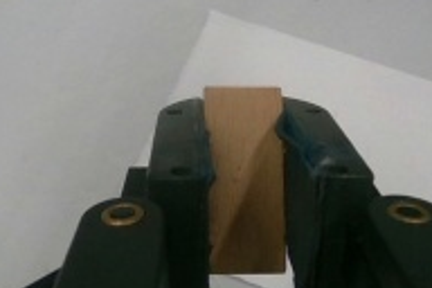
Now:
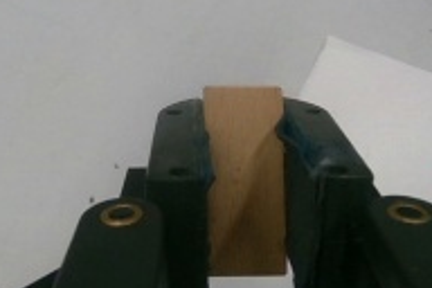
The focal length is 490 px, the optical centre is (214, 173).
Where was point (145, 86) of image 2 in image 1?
[8, 84]
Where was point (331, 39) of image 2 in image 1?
[213, 13]
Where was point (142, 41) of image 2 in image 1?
[4, 33]
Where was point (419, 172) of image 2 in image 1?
hidden
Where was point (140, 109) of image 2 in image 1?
[4, 110]
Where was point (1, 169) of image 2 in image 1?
out of view
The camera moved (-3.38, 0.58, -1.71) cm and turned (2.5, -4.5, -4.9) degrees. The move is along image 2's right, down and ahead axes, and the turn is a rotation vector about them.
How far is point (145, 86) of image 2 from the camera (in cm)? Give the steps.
In image 1: (8, 84)
Lens distortion: small
Without the rotation = (8, 84) rotated by (-2.5, 4.5, 4.9) degrees = (60, 93)
Shift in x = 60 - 145 = -85 px
Pixels from centre = 60 - 214 = -154 px
Depth = (focal length · move right - pixels from centre · move ahead) / shift = (490 · (-3.38) - (-154) · (-1.71)) / (-85) = (-1656.2 - 263.34) / (-85) = -1919.54 / (-85) = 22.6 cm
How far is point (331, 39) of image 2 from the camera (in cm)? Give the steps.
In image 1: (213, 13)
Lens distortion: small
Without the rotation = (213, 13) rotated by (-2.5, 4.5, 4.9) degrees = (264, 38)
Shift in x = 264 - 331 = -67 px
Pixels from centre = 264 - 214 = 50 px
Depth = (focal length · move right - pixels from centre · move ahead) / shift = (490 · (-3.38) - 50 · (-1.71)) / (-67) = (-1656.2 - (-85.5)) / (-67) = -1570.7 / (-67) = 23.4 cm
